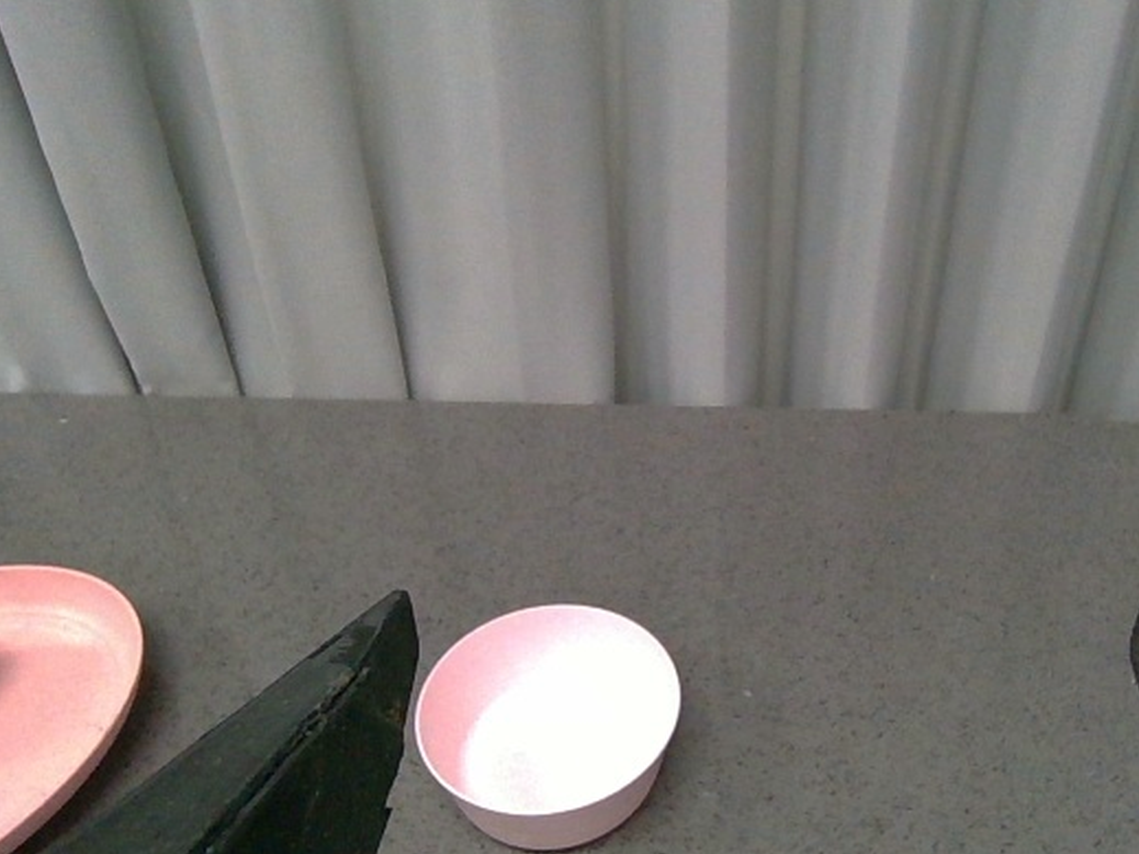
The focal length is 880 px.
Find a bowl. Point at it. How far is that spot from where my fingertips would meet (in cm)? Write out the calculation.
Where the fingertips would meet: at (754, 612), depth ~ 10.0 cm
Bowl: at (549, 723), depth ~ 44.8 cm
Forward = object depth - fingertip depth = 44.8 - 10.0 = 34.8 cm
Right of the fingertips ~ -7.8 cm
Down from the fingertips ~ 13.5 cm
Distance = sqrt(forward**2 + right**2 + down**2) = sqrt(34.8**2 + (-7.8)**2 + 13.5**2) = 38.1 cm
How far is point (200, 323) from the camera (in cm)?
70.4
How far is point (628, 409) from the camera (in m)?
0.719
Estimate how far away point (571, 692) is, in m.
0.460
